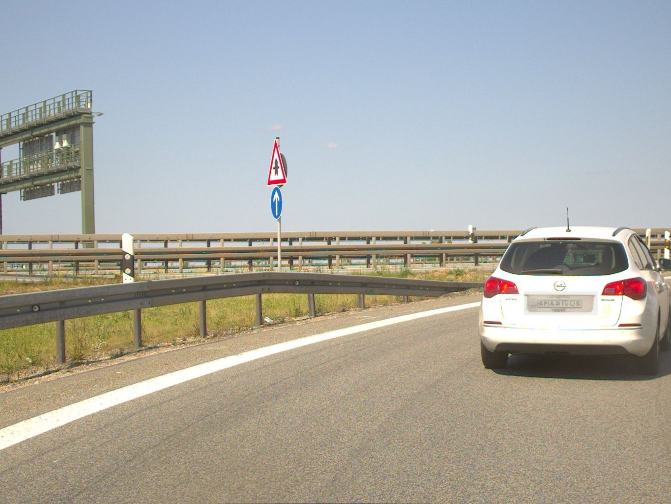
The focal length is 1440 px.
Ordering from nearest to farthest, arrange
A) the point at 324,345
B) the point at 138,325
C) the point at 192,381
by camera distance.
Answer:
the point at 192,381
the point at 324,345
the point at 138,325

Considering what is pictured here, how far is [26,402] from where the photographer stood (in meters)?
10.9

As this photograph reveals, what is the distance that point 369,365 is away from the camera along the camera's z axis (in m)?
14.6

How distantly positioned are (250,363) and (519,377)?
2656 mm

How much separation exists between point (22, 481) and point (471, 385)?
5.95m

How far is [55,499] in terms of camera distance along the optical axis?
24.7ft

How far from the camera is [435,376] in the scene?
45.4ft

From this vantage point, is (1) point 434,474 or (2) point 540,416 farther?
(2) point 540,416

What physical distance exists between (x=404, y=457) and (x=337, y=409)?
220 cm

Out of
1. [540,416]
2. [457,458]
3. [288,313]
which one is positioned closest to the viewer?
[457,458]

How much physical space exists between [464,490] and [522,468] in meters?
0.88

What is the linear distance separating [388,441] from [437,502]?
2082mm

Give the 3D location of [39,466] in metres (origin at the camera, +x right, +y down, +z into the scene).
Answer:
(-1.74, 1.25, 8.43)

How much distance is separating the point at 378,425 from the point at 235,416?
1063 millimetres

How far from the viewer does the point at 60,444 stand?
30.0 feet

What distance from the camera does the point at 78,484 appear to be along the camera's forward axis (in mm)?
7978

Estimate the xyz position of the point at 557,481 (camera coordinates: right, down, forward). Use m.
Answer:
(1.31, 1.34, 8.51)

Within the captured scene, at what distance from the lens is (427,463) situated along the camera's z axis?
894cm

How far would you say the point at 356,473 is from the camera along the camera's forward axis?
8556 millimetres

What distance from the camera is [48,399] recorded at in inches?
440

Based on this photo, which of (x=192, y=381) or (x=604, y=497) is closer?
(x=604, y=497)

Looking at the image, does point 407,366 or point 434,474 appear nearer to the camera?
point 434,474

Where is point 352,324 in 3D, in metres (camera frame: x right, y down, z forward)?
(0.23, 0.96, 19.24)
